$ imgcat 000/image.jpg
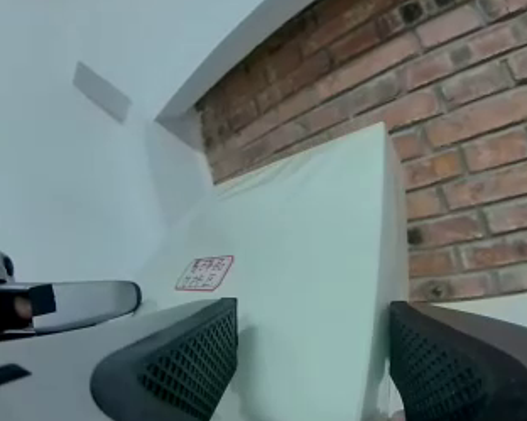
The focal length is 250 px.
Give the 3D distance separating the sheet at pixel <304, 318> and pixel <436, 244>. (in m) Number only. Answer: 0.425
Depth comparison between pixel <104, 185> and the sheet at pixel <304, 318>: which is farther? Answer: pixel <104, 185>
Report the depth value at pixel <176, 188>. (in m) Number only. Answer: 0.796
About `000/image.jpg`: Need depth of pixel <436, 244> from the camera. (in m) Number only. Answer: 0.404
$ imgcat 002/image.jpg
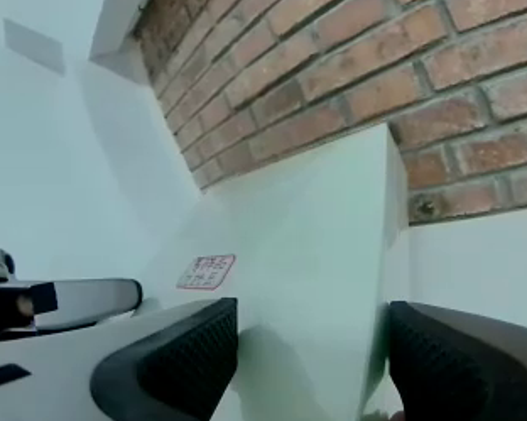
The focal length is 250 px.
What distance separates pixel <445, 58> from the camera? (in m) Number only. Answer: 0.214
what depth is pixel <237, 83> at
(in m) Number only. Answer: 0.460
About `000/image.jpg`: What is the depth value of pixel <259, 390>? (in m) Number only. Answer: 0.091
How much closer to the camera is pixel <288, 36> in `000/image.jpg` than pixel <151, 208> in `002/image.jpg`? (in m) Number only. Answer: 0.165
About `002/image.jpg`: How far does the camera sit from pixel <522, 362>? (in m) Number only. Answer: 0.035
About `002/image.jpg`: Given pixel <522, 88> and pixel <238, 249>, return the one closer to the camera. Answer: pixel <238, 249>
